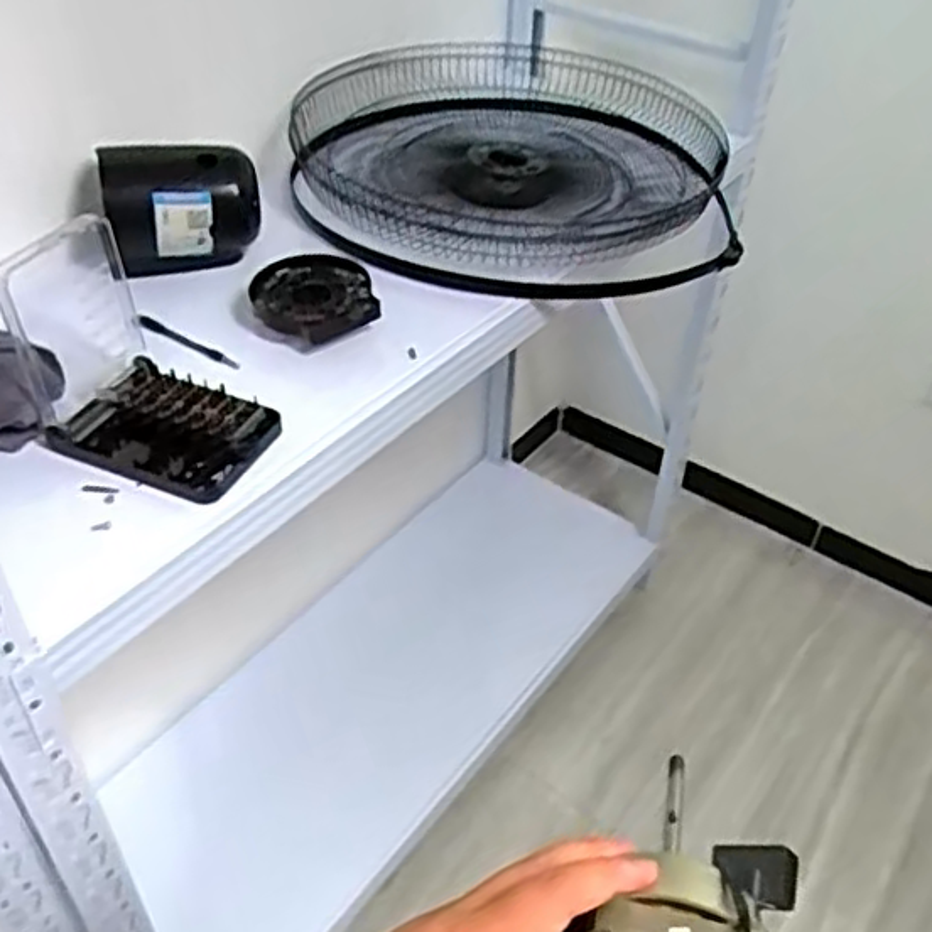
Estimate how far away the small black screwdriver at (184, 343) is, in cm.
92.2
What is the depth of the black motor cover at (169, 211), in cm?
102.1
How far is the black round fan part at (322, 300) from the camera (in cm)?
94.8
